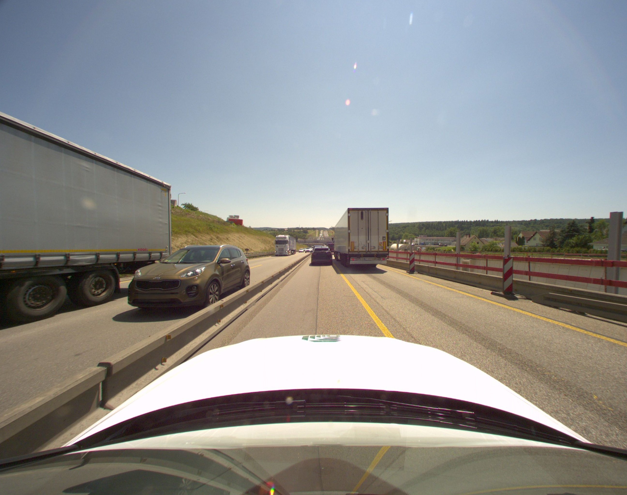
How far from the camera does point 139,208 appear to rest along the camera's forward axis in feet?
25.2

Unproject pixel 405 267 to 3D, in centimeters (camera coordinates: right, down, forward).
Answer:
(570, 140, 1530)

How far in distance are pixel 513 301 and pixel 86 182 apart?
1158cm

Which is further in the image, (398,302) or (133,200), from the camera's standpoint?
(133,200)

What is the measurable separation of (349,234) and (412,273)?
4.29 meters

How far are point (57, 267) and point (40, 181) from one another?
1.86 meters

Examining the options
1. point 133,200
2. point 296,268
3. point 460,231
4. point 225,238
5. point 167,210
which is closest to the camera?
point 133,200

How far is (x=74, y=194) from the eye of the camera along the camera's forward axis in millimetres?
5657

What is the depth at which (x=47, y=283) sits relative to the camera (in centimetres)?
522

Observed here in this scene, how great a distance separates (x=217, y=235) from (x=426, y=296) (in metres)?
41.0

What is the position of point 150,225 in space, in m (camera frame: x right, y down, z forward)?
(-5.81, -0.70, 8.16)

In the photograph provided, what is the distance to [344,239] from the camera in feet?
56.6

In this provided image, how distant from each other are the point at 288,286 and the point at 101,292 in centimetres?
555

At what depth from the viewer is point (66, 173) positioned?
551 centimetres

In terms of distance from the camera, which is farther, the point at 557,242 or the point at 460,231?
the point at 557,242

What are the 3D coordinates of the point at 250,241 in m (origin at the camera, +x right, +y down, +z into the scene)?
(-16.90, -1.05, 59.30)

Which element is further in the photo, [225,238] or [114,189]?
[225,238]

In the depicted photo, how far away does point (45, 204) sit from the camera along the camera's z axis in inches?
198

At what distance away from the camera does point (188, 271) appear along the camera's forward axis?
18.8 feet

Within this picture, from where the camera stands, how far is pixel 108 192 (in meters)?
6.51

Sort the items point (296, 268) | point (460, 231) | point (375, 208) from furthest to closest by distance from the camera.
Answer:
point (460, 231) → point (296, 268) → point (375, 208)

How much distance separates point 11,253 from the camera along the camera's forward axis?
4.45 metres

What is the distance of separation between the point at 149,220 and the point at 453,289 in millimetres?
10793
